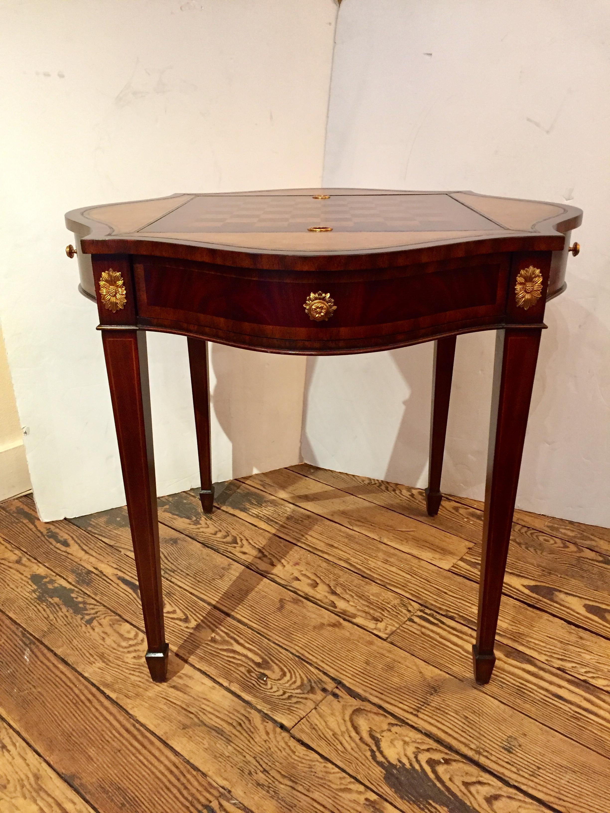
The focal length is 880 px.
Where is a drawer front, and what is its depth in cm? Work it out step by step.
Location: (339, 307)
Edge pixels: (137, 301), (505, 294)
Apparent size = sqrt((505 - 137)^2 + (301 - 294)^2) = 368 px
True size ≈ 56.7 cm
Distance = focal length * true size / apparent size = 880 * 56.7 / 368 = 135.6 cm
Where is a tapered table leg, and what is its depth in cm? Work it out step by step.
Location: (502, 477)
Edge pixels: (480, 682), (519, 331)
Apparent size = sqrt((519 - 480)^2 + (682 - 331)^2) = 353 px
True size ≈ 61.0 cm
Distance = focal length * true size / apparent size = 880 * 61.0 / 353 = 152.1 cm
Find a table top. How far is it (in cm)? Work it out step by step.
Location: (322, 221)
Edge pixels: (66, 221), (578, 217)
Apparent size = sqrt((578 - 66)^2 + (221 - 217)^2) = 512 px
True size ≈ 88.5 cm
Distance = focal length * true size / apparent size = 880 * 88.5 / 512 = 152.1 cm
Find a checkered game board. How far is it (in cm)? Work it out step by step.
Location: (320, 215)
Edge pixels: (140, 232), (491, 222)
Apparent size = sqrt((491 - 140)^2 + (232 - 222)^2) = 351 px
True size ≈ 64.8 cm
Distance = focal length * true size / apparent size = 880 * 64.8 / 351 = 162.5 cm
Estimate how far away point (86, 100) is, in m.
1.926
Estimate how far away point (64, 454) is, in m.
2.170
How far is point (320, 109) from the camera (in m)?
2.246
